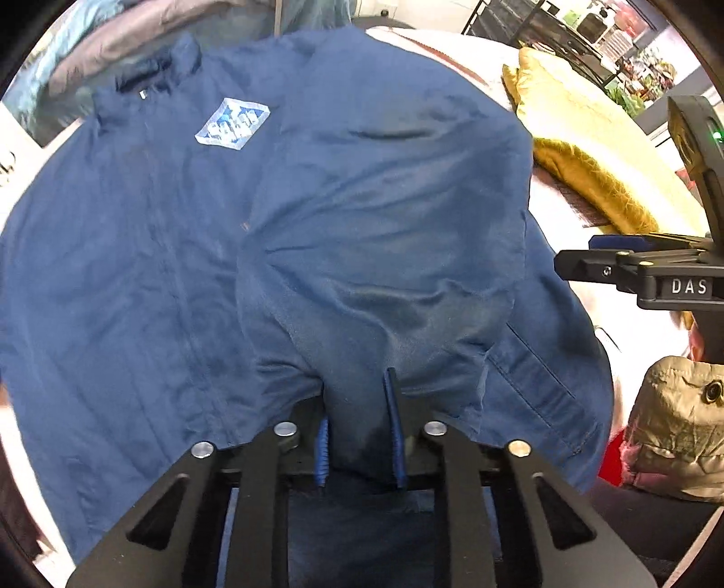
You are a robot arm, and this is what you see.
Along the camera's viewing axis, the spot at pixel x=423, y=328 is 12.1 centimeters out.
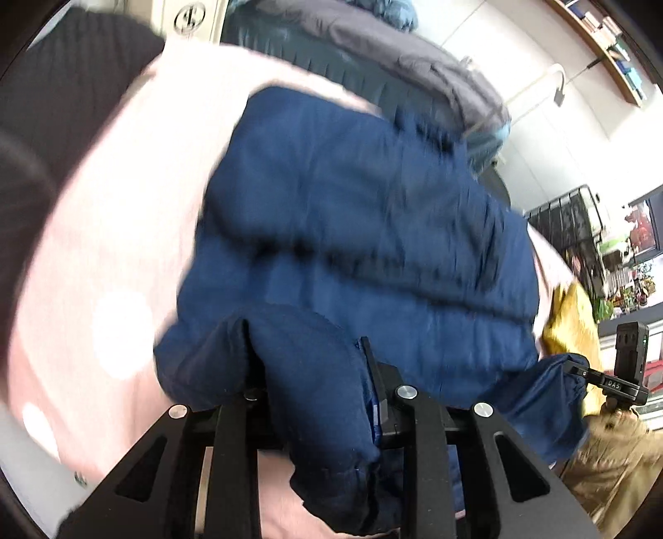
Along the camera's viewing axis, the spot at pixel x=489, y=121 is 58.6 centimeters out.
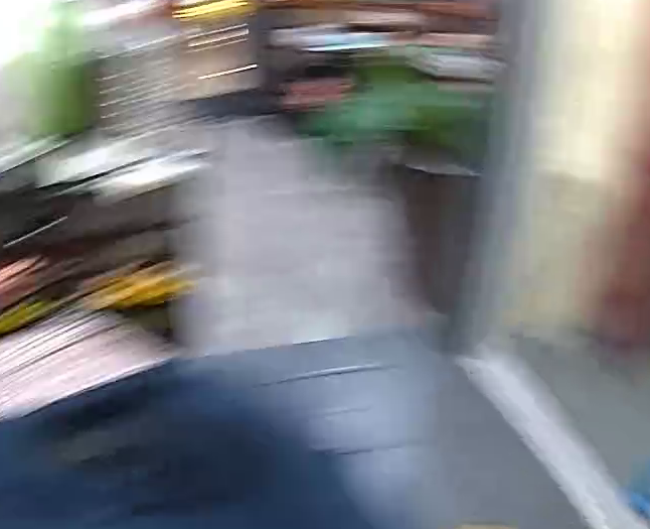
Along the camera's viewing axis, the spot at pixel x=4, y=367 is 47.4 centimeters out.
